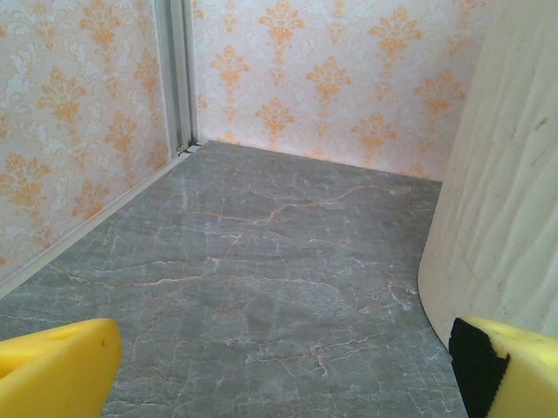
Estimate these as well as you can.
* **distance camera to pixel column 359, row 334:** 23 cm
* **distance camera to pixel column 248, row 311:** 25 cm
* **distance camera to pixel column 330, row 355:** 22 cm
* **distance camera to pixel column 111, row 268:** 27 cm
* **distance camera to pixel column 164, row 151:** 53 cm
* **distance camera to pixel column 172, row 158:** 54 cm
